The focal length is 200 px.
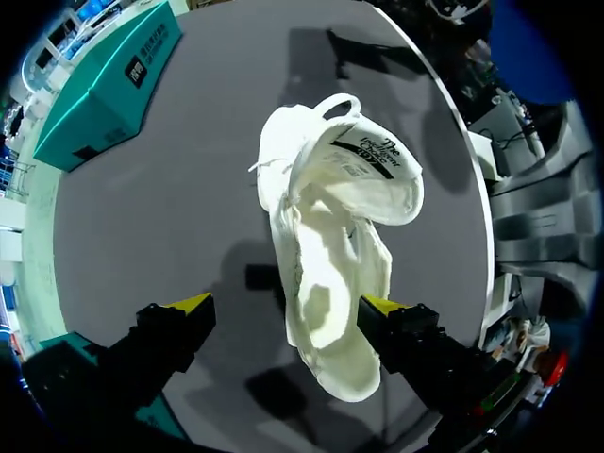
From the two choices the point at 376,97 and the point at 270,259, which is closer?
the point at 270,259

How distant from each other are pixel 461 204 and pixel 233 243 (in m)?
0.354

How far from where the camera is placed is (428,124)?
26.0 centimetres

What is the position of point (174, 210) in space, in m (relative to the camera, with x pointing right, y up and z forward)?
(-0.159, 0.019, 0.231)

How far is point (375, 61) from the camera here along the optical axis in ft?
0.901

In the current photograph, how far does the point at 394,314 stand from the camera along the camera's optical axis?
74mm

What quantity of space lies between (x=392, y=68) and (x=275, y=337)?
511 millimetres

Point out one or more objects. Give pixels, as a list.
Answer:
- white shoe (330,245)

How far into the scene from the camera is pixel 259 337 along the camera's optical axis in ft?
0.710

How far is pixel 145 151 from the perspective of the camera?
0.786ft

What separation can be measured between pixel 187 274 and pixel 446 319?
390 millimetres

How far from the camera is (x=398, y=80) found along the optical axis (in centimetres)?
27.1

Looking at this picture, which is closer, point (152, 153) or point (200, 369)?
point (200, 369)

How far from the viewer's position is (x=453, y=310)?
0.737ft

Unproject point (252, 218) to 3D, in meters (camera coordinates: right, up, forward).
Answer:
(-0.049, 0.008, 0.232)

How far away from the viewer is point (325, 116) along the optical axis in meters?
0.252

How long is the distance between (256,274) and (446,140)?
15.17 inches

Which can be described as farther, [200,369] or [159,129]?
[159,129]
